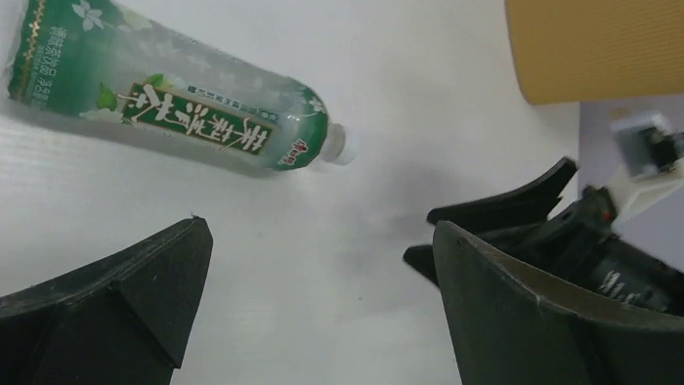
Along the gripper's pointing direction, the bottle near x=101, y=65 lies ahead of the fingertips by 91 millimetres.
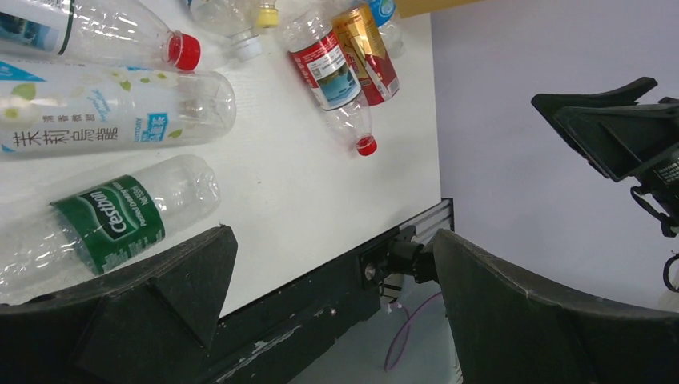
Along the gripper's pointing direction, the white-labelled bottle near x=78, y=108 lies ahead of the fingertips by 114 millimetres.
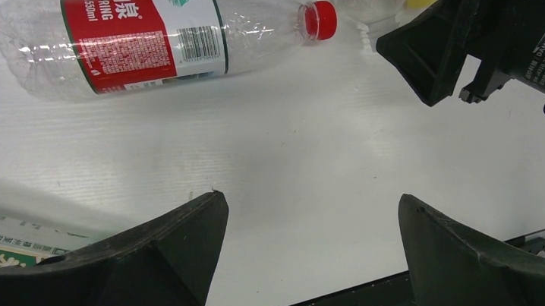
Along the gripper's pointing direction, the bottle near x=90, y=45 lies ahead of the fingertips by 99 millimetres.
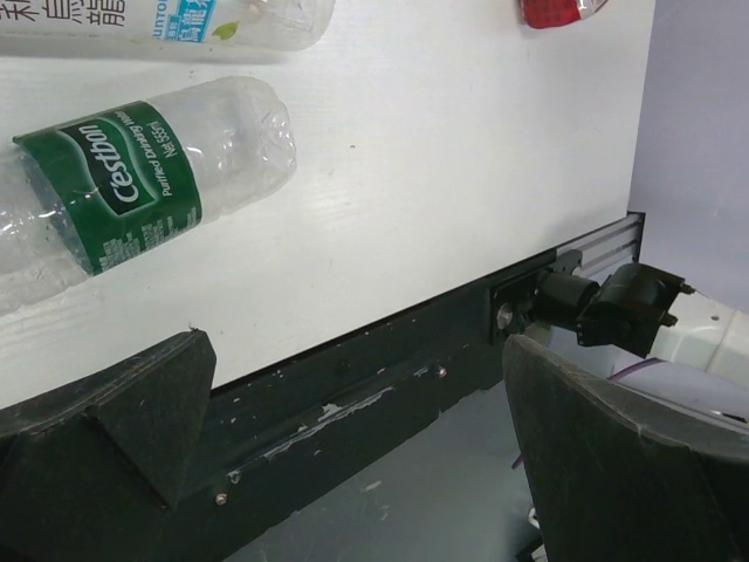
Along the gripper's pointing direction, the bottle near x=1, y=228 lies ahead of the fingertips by 55 millimetres.
